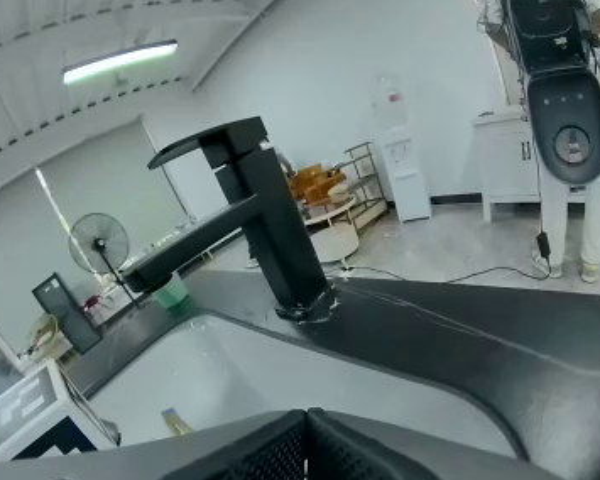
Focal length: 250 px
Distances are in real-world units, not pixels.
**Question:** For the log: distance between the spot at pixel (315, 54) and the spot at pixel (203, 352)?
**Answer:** approx. 11.0 ft

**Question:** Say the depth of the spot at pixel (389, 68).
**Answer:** approx. 7.6 ft

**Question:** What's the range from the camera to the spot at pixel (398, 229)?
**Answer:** approx. 7.8 ft

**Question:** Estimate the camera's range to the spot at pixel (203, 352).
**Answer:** approx. 1.2 ft

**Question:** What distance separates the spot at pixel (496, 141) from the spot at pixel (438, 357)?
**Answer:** approx. 7.0 ft

